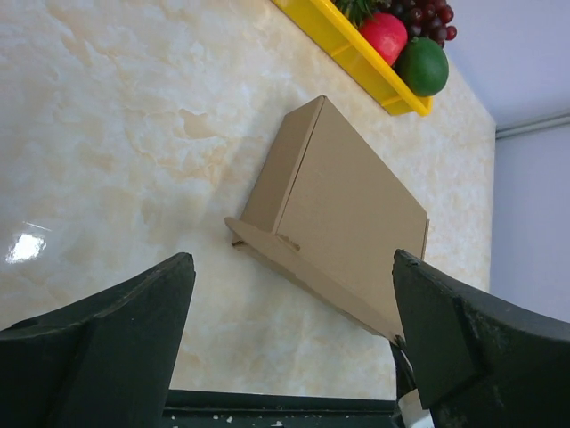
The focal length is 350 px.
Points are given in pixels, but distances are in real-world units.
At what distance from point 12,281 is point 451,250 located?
69.5cm

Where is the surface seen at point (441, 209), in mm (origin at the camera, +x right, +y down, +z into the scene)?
(298, -11, 681)

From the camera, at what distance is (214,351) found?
1.113ft

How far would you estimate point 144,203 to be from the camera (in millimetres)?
307

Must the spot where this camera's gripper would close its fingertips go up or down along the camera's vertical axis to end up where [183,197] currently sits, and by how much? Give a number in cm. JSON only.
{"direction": "up", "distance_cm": 3.5}

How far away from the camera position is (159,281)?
0.364ft

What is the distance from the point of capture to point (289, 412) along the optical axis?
393 millimetres

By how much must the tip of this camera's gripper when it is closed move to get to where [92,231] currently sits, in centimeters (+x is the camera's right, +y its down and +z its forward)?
(-16.0, -0.6, 12.8)

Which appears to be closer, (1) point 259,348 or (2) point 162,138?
(2) point 162,138

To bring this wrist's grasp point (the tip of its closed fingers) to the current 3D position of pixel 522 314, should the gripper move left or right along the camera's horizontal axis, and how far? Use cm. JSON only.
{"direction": "right", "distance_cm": 5.3}

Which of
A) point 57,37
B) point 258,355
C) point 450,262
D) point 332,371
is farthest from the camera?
point 450,262

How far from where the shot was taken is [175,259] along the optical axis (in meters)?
0.132

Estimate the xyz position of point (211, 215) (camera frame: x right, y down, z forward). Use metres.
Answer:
(-0.078, 0.001, 0.350)

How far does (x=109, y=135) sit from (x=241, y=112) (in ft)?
0.469

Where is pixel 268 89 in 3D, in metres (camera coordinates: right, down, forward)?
(-0.025, -0.148, 0.413)

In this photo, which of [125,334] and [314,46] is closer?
[125,334]

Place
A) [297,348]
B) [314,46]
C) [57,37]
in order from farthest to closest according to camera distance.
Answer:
[314,46], [297,348], [57,37]

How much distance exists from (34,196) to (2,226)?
2.8cm

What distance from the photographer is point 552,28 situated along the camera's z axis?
2.183 ft

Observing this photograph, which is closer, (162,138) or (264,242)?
(264,242)

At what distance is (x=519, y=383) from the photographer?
0.211 ft

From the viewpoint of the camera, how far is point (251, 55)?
1.313ft

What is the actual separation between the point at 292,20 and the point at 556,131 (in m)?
0.809

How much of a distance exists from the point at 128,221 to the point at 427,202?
52.9cm

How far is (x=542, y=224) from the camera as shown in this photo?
830 millimetres

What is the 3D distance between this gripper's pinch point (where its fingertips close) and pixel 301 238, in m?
0.182

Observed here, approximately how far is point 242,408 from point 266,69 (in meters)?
0.377
